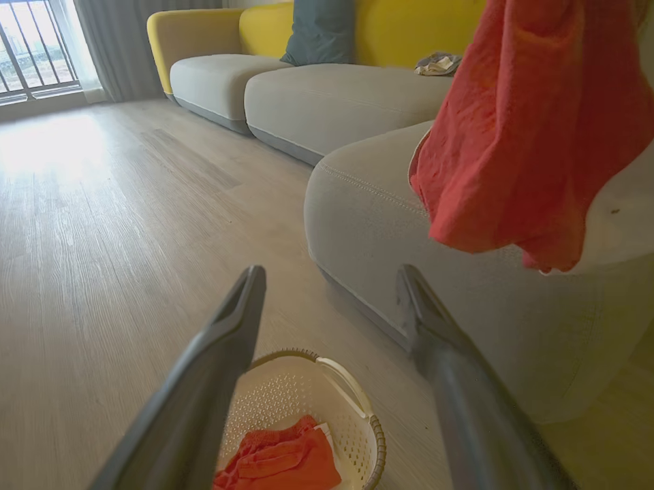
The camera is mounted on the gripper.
(1) Tell me if pixel (595, 354) is farther away than pixel (583, 238).
Solution: Yes.
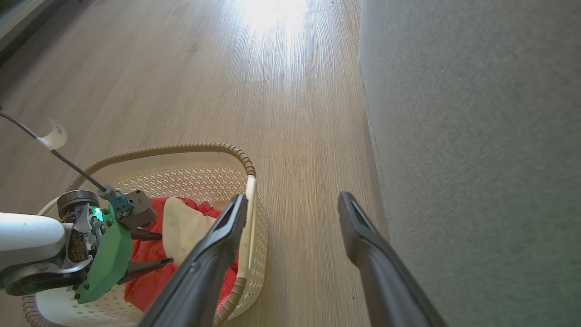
(2) Tell me if pixel (392, 178) is farther away than pixel (317, 121).
Solution: No.
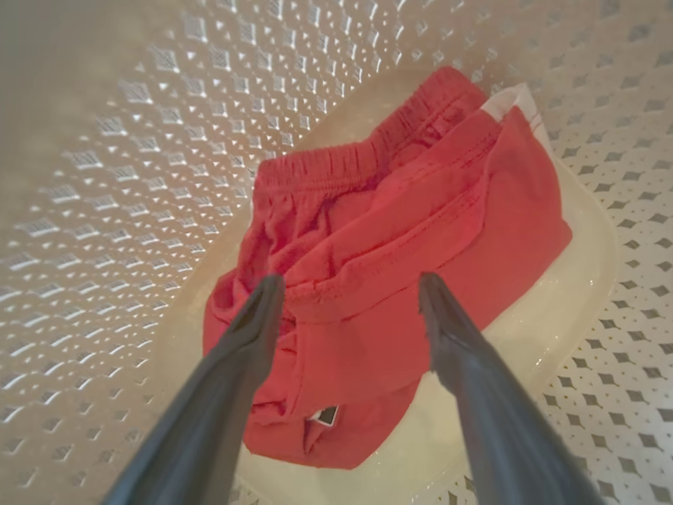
(3) Tell me if pixel (578, 137) is farther away than pixel (185, 322).
Solution: No.
